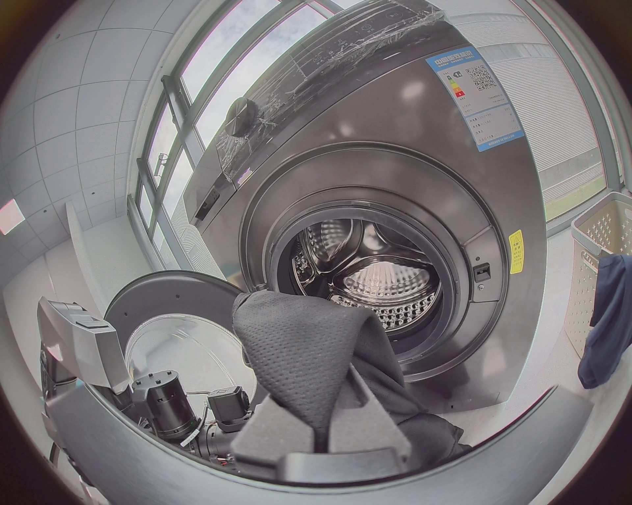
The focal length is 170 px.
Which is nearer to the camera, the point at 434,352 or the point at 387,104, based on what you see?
the point at 387,104

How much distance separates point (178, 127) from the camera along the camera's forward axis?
1.102 metres

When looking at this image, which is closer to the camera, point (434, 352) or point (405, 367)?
point (434, 352)

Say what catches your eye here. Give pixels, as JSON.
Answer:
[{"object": "cloth", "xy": [303, 349]}]

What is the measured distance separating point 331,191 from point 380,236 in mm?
320

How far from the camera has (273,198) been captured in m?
0.248

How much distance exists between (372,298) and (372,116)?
561mm

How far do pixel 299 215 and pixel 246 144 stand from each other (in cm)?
12.9

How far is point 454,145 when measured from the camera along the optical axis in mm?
120

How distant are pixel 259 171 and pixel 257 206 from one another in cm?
6.0

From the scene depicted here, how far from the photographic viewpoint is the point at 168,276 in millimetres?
266

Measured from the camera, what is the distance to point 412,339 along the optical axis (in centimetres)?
28.0

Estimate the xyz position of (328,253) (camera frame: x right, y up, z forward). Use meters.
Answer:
(0.043, -0.003, 0.600)

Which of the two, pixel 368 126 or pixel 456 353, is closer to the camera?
pixel 368 126

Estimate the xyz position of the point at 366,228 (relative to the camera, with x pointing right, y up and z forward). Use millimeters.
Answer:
(146, 69, 487)

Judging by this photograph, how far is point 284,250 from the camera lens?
289mm

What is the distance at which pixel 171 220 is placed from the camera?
79.43 inches

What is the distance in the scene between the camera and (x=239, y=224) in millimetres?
291
